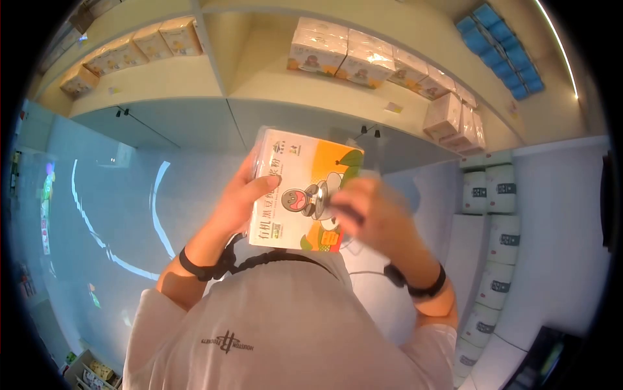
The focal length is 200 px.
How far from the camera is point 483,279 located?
1273mm

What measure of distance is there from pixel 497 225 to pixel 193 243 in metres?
2.25

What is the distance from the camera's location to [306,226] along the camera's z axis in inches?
11.88

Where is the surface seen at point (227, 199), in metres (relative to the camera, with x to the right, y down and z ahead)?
(-0.119, -0.005, 0.267)

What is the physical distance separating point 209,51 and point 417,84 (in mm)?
816

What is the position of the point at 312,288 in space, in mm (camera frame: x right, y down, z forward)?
(2, 149, 324)

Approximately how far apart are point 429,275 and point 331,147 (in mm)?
253

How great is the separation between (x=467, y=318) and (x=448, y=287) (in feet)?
6.09

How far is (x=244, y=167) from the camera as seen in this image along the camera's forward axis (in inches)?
11.09

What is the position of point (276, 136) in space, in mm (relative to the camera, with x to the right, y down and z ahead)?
(-48, -89, 255)

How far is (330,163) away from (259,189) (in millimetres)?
107

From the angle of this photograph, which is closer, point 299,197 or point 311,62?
point 299,197

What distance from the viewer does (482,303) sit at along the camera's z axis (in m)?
1.21

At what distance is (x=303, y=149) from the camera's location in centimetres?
26.8

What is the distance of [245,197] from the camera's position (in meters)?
0.26

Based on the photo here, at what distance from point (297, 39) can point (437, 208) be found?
1.84 m

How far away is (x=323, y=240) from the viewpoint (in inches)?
12.40

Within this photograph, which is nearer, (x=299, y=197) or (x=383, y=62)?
(x=299, y=197)

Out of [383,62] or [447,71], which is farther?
[383,62]

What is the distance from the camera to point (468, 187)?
5.208 ft

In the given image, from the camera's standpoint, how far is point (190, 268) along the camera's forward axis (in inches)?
11.45
